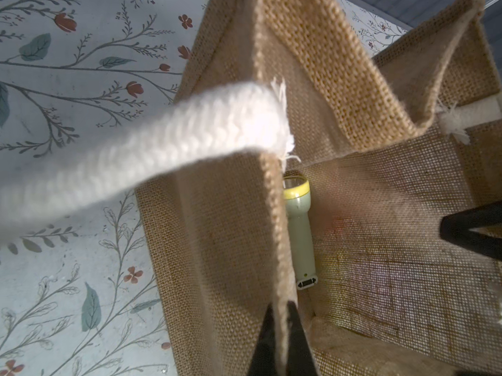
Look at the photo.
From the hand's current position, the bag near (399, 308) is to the right.
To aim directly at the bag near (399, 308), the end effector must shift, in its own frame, down.
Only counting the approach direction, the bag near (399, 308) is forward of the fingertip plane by 7.5cm.
